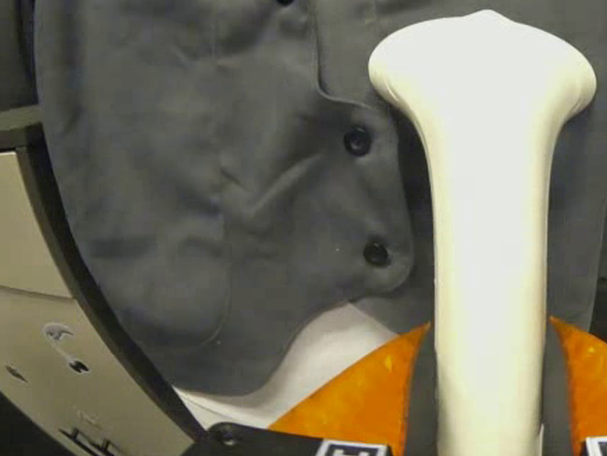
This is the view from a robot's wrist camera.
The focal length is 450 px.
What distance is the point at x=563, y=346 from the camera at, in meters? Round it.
Roughly 0.11 meters.
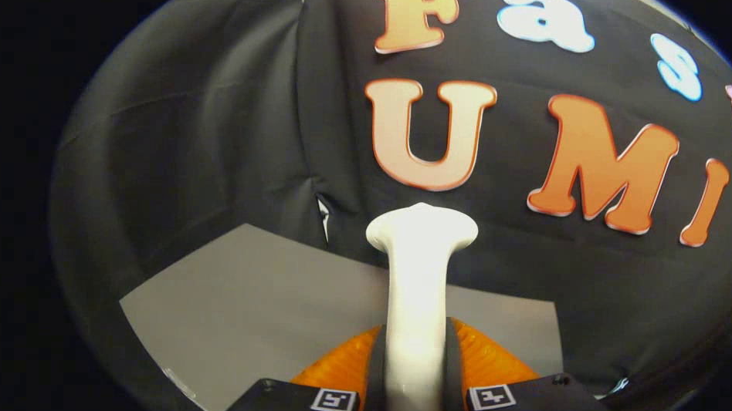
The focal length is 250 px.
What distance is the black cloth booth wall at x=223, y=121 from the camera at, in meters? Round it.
Roughly 0.55 meters.
